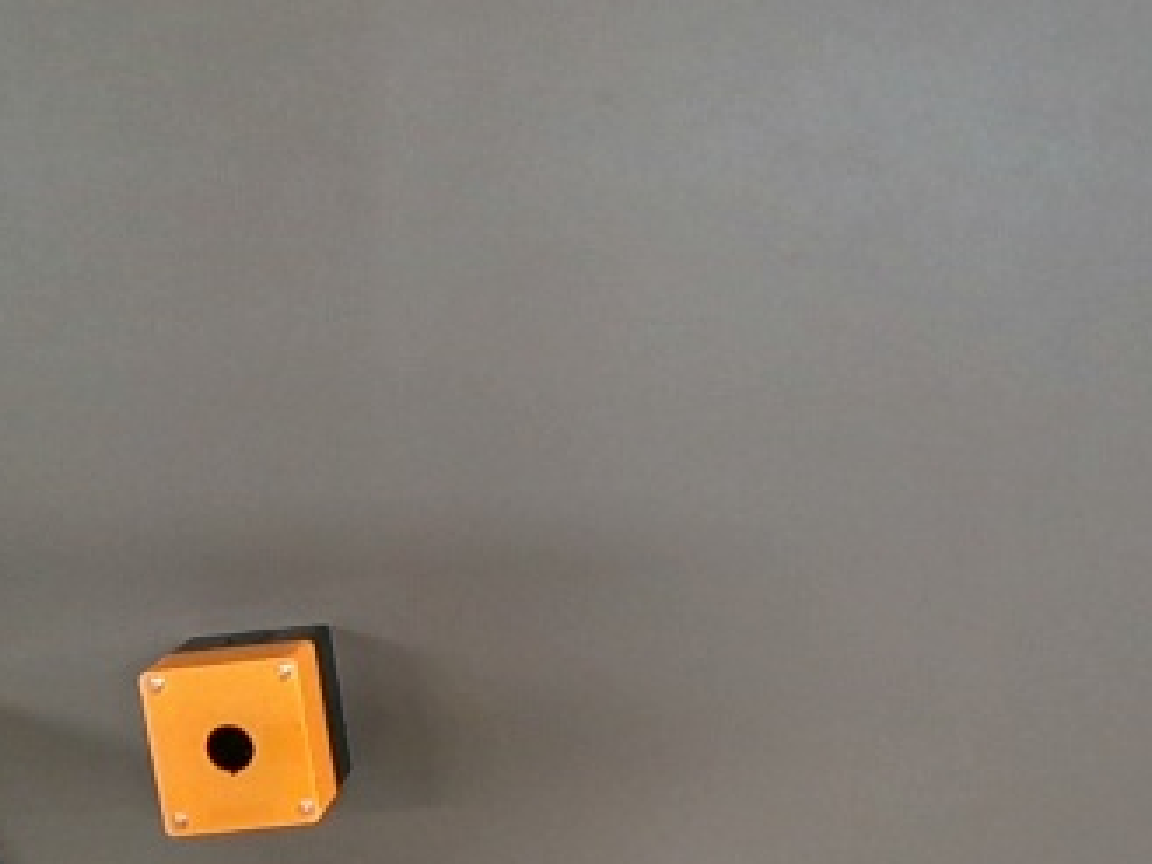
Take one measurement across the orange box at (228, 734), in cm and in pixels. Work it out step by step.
Real span ≈ 8.5 cm
Edges: (152, 746), (342, 717)
Span in pixels = √((342 - 152)² + (746 - 717)²) = 192 px
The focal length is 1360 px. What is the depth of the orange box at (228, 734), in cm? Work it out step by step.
Depth = focal length × real span / span in pixels = 1360 × 8.5 / 192 = 60.2 cm
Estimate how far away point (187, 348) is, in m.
0.638
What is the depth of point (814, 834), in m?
0.669
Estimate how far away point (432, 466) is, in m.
0.645
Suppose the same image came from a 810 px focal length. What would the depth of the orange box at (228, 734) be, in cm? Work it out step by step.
Depth = focal length × real span / span in pixels = 810 × 8.5 / 192 = 35.9 cm
